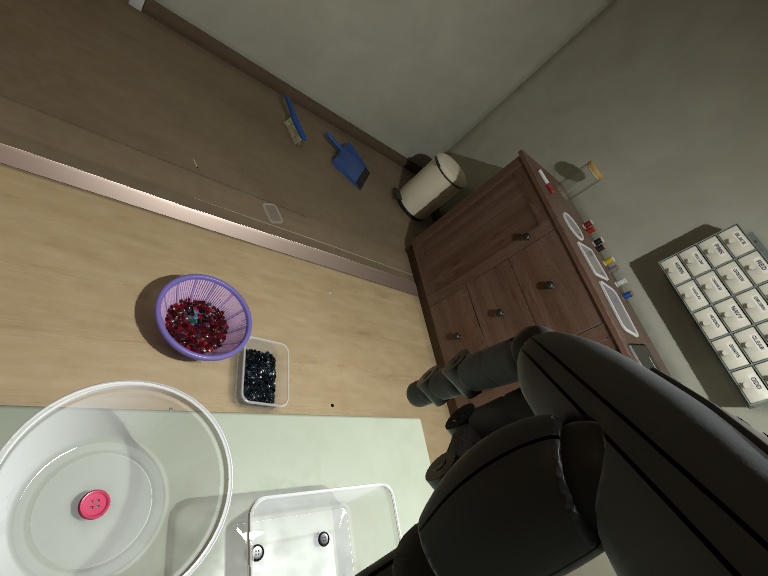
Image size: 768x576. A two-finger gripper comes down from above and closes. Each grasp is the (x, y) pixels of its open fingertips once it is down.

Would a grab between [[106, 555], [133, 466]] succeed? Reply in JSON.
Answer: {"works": false, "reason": "misses"}

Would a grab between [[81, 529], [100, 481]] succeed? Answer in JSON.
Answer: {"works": true}

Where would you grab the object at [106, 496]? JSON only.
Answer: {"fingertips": [[76, 481], [109, 528]]}

